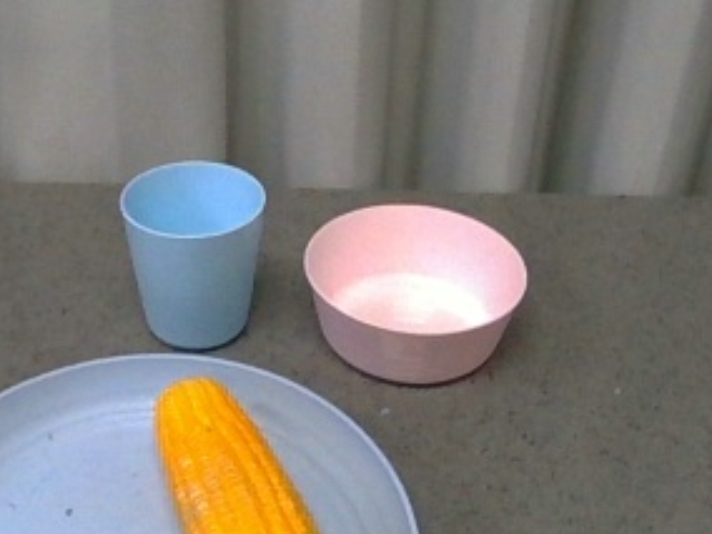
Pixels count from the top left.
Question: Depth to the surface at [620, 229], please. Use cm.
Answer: Approximately 68.5 cm.

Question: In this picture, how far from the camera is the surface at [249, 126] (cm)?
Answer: Approximately 69.4 cm.

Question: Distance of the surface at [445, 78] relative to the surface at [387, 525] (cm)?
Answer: Approximately 36.5 cm.

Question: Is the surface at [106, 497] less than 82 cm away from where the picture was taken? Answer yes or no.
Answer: Yes.

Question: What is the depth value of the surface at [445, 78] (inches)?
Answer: Approximately 27.6 in.

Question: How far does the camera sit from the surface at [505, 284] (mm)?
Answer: Approximately 559 mm.

